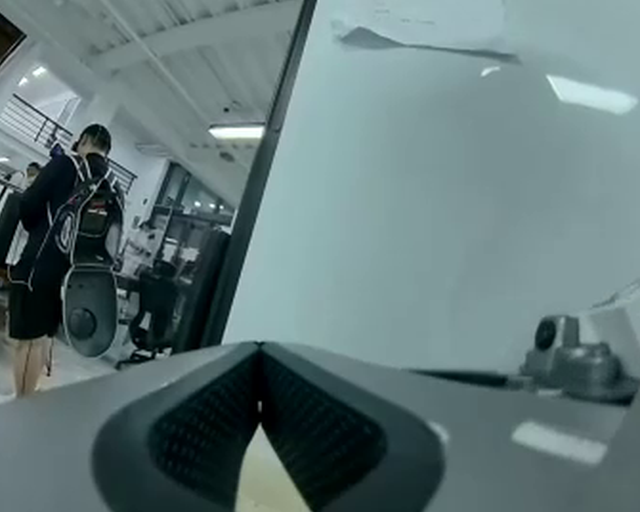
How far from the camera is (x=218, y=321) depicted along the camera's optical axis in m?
0.23

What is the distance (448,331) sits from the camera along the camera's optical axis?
20.3 cm

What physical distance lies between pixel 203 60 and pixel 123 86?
40.30 inches

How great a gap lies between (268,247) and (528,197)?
213mm

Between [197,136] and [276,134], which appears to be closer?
[276,134]

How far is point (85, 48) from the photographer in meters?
1.56

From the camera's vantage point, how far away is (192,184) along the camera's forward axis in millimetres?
2882

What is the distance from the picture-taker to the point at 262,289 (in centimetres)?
23.2

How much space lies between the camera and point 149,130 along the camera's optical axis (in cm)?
244.3

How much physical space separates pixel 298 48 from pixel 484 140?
220 millimetres

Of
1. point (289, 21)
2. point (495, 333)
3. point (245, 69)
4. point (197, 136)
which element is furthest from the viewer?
point (197, 136)

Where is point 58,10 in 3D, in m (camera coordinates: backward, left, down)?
(-1.160, 2.008, -1.901)

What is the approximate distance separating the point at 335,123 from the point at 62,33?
284.0 centimetres

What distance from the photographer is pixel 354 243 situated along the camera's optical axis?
227mm

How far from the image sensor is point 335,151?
0.800ft

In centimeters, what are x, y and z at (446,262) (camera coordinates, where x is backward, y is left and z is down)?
(-21.2, -9.3, 0.6)

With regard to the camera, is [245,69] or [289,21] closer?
[289,21]

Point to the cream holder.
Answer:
[277,509]
